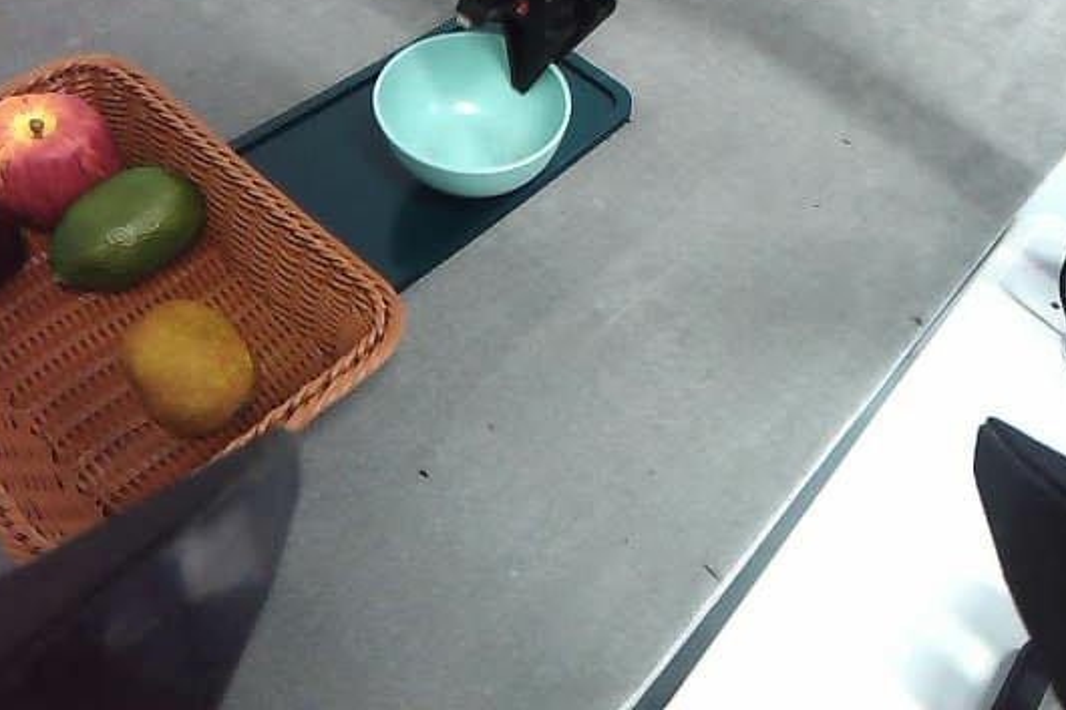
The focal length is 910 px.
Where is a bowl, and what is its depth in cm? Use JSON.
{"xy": [475, 137], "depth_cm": 63.2}
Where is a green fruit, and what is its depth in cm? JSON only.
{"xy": [139, 218], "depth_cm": 49.5}
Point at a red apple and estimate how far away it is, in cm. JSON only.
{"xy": [47, 141], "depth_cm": 49.4}
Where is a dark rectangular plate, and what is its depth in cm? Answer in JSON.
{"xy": [324, 151], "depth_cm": 61.6}
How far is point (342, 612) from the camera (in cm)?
43.7
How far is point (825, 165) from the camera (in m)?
0.672
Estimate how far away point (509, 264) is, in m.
0.579
